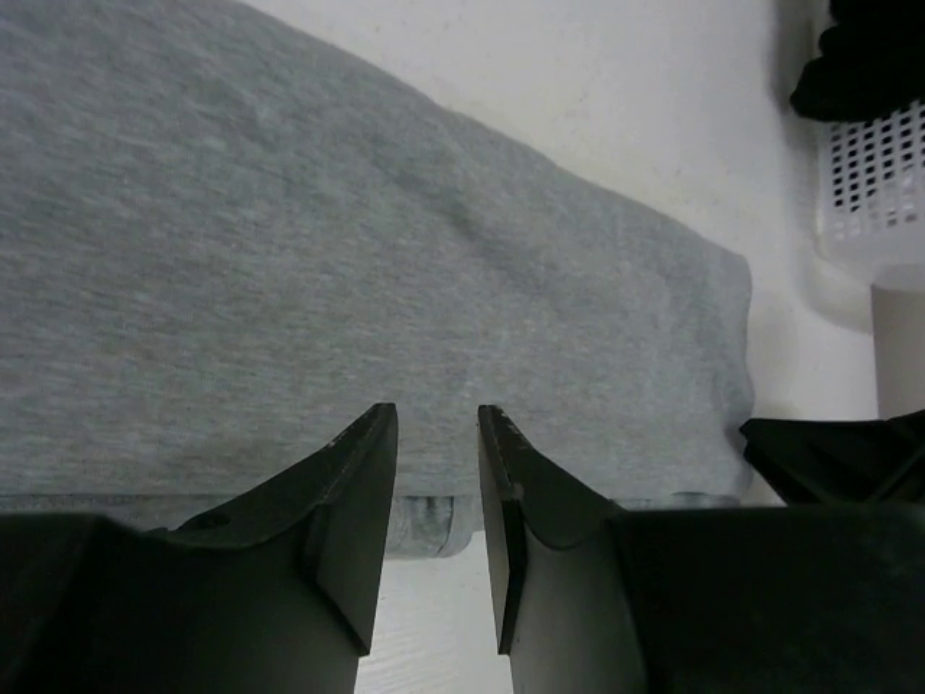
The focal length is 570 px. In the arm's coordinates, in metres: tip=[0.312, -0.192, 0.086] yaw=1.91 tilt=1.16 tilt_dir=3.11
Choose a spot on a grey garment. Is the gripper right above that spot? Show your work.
Grey garment: at (262, 245)
Going straight down, the gripper lands at: (314, 423)
Error right in the picture ≈ -0.023 m
Error up in the picture ≈ 0.062 m
Picture right, in the arm's axes = (cos(yaw), sin(yaw)) = (cos(1.91), sin(1.91)) = (-0.333, 0.943)
Picture up, in the arm's axes = (-sin(yaw), cos(yaw)) = (-0.943, -0.333)
Move = error right * picture right + error up * picture up = -0.023 * (-0.333, 0.943) + 0.062 * (-0.943, -0.333) = (-0.051, -0.042) m
New position = tip + move = (0.312, -0.192) + (-0.051, -0.042) = (0.261, -0.234) m
Length of the move = sqrt((-0.051)^2 + (-0.042)^2) = 0.066 m
Lined up (within 0.02 m)? 0.066 >= 0.02, so no
